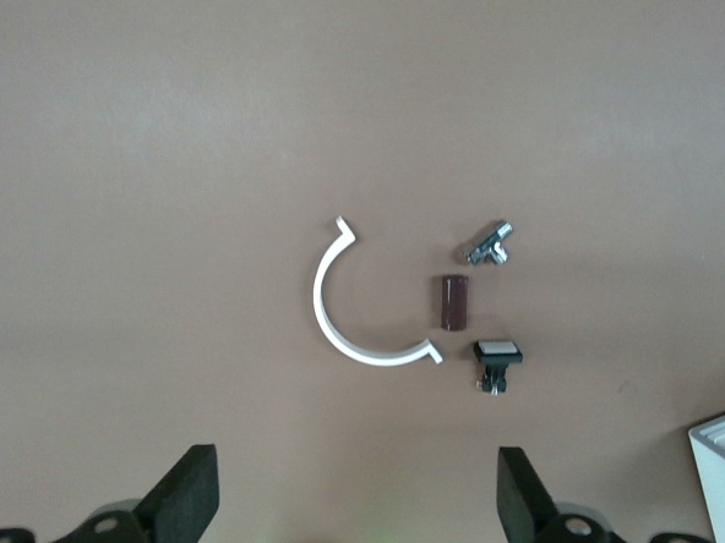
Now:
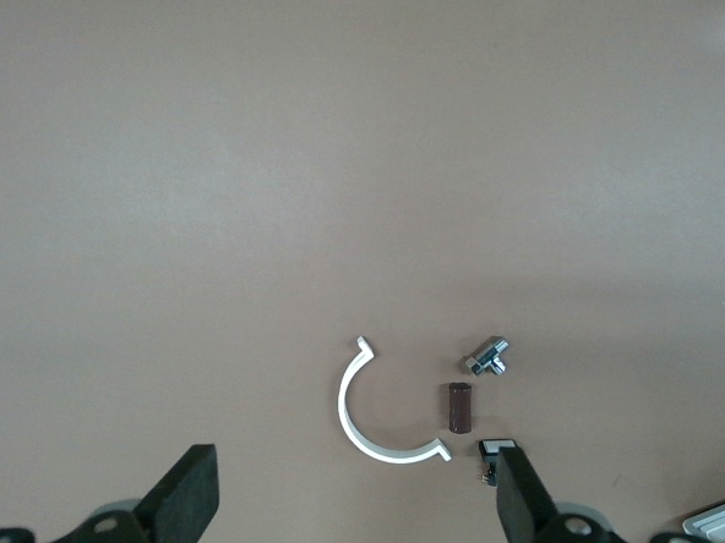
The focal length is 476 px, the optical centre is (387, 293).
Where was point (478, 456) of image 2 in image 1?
[473, 359]
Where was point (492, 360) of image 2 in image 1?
[493, 247]
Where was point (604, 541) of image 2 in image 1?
on the gripper
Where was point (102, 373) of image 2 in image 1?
[28, 258]
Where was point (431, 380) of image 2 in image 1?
[422, 271]
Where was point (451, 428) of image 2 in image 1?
[443, 326]
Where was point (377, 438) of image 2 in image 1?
[359, 337]
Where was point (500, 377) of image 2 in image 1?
[500, 267]
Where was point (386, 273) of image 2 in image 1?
[371, 140]
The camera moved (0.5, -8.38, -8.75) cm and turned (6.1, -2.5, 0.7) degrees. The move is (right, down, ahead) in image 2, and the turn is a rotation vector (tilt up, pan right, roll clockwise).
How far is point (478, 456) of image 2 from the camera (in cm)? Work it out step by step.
Same point in image 1: (473, 359)
Lens distortion: small
Without the rotation = (473, 359) rotated by (-6.1, 2.5, -0.7) degrees = (498, 411)
Disparity in y = 411 - 456 = -45 px
Pixels from centre = 411 - 293 = 118 px
Depth = (focal length * move down - pixels from centre * move ahead) / disparity = (476 * (-8.38) - 118 * (-8.75)) / (-45) = (-3988.88 - (-1032.5)) / (-45) = -2956.38 / (-45) = 65.7 cm
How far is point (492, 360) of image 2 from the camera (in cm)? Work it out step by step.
Same point in image 1: (493, 247)
Lens distortion: small
Without the rotation = (493, 247) rotated by (-6.1, 2.5, -0.7) degrees = (514, 296)
Disparity in y = 296 - 360 = -64 px
Pixels from centre = 296 - 293 = 3 px
Depth = (focal length * move down - pixels from centre * move ahead) / disparity = (476 * (-8.38) - 3 * (-8.75)) / (-64) = (-3988.88 - (-26.25)) / (-64) = -3962.63 / (-64) = 61.9 cm
